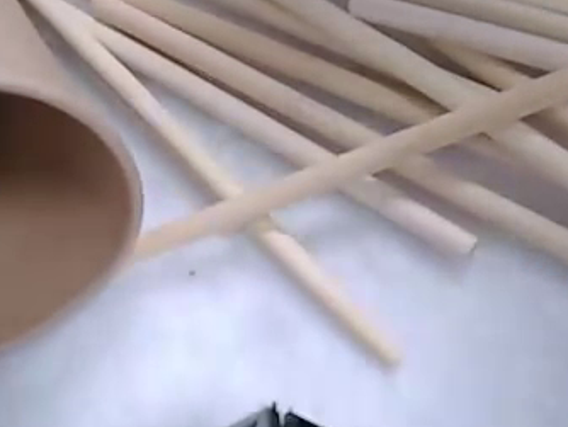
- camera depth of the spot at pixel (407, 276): 14.8 cm
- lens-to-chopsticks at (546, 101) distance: 14.8 cm
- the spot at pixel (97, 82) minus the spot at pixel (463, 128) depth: 2.9 cm
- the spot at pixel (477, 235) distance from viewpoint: 14.7 cm
